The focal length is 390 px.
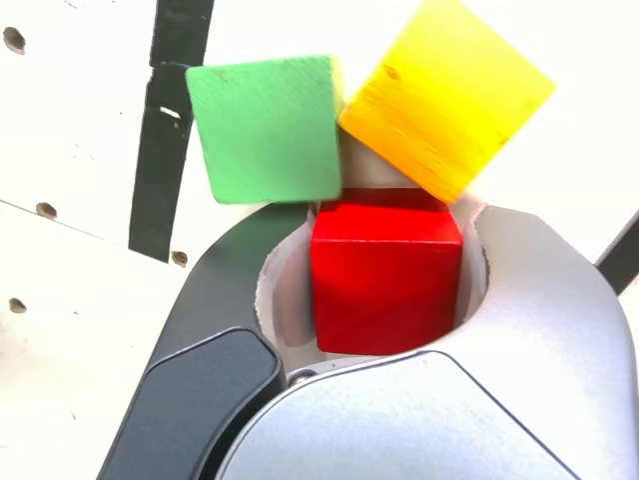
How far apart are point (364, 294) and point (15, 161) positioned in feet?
0.541

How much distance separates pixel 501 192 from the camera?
0.149 meters

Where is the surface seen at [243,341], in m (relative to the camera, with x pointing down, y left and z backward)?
(0.019, 0.014, -0.073)

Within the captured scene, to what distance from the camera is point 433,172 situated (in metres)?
0.108

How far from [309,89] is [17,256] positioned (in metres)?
0.178

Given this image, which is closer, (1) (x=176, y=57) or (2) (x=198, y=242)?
(1) (x=176, y=57)

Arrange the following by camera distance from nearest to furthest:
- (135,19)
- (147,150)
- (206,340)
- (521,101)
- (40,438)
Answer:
(206,340) → (521,101) → (135,19) → (147,150) → (40,438)

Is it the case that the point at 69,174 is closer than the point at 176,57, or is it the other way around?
the point at 176,57

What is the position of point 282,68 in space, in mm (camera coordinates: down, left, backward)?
(-45, 9, -103)

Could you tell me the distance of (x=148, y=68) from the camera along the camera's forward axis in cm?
14.5

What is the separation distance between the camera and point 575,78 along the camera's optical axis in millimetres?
129

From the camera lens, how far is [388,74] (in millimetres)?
99

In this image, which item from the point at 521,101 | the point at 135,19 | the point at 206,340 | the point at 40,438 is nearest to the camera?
the point at 206,340

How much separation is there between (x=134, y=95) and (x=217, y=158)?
6.2 cm

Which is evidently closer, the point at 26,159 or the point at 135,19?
the point at 135,19

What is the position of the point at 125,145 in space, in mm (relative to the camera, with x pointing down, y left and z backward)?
(-39, 79, -159)

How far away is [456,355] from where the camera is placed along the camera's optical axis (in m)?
0.061

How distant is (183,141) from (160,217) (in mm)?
37

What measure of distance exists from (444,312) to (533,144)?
0.251 feet

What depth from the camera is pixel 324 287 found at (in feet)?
0.354

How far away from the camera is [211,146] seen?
4.49 inches

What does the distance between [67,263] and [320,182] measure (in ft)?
0.485

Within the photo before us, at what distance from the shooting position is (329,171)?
113mm
